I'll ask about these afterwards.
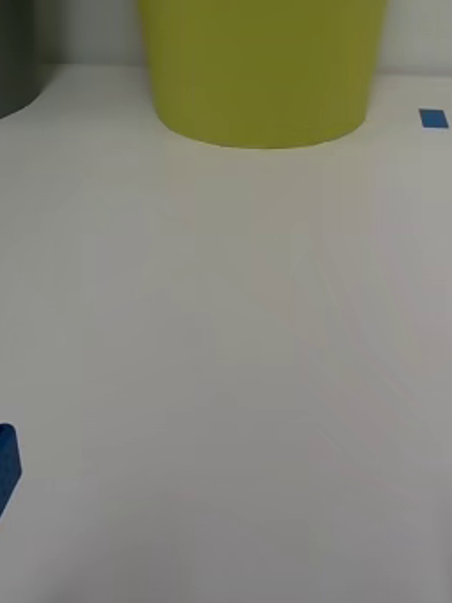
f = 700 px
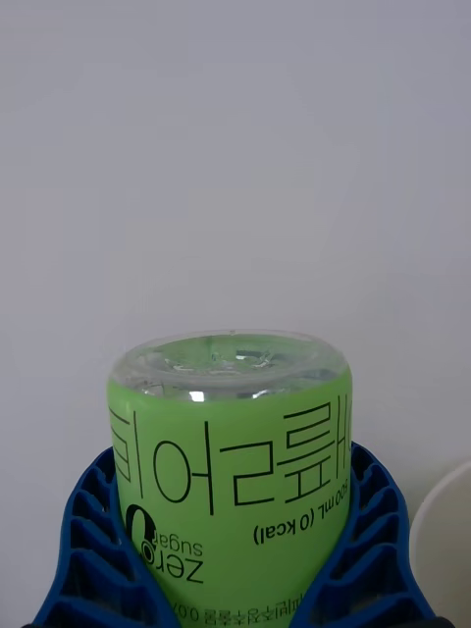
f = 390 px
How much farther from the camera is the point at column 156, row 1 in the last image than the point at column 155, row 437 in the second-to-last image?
7.8 centimeters
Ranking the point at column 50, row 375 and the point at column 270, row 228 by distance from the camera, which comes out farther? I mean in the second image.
the point at column 50, row 375
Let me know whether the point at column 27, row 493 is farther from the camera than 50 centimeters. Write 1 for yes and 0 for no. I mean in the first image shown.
0
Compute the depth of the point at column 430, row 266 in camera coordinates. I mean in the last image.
31.3 centimeters
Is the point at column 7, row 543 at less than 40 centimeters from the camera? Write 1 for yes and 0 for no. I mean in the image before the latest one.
1
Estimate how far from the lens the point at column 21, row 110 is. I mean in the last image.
35.9 centimeters
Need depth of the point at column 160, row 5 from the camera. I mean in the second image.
32.7 centimeters
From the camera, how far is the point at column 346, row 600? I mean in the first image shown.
19.9 centimeters
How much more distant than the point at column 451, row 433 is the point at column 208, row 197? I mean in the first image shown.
14.8 centimeters
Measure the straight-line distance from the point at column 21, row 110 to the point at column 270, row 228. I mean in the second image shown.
26.2 centimeters
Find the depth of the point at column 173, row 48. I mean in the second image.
32.7 centimeters
